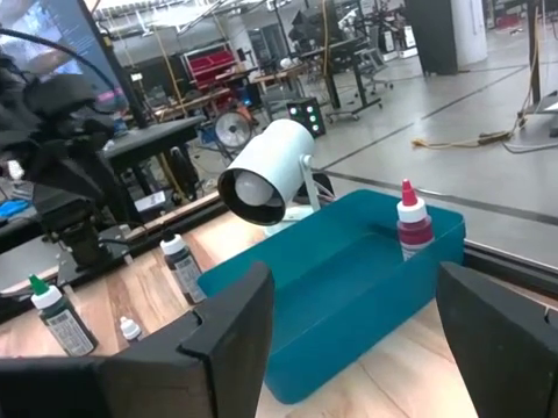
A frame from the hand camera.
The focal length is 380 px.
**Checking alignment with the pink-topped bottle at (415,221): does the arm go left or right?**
Right for the pink-topped bottle at (415,221).

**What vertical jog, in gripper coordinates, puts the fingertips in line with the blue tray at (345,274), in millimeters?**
Shift 184 millimeters down.

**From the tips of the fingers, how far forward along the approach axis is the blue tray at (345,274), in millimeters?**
319 millimeters along the approach axis.

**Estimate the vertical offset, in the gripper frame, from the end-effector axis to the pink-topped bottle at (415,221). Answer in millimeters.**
Move 84 millimeters down.

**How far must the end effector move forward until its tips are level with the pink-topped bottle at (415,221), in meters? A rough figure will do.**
The pink-topped bottle at (415,221) is 0.25 meters ahead.

